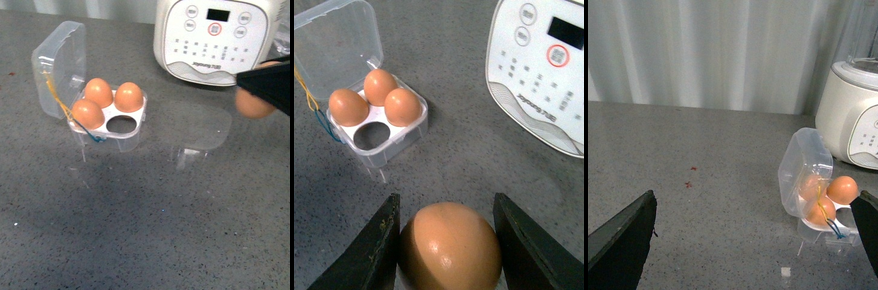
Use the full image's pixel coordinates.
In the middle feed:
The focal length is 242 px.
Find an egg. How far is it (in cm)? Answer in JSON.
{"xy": [449, 247], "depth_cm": 7.8}
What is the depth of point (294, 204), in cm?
26.3
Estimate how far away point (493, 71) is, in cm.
25.5
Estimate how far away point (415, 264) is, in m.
0.080
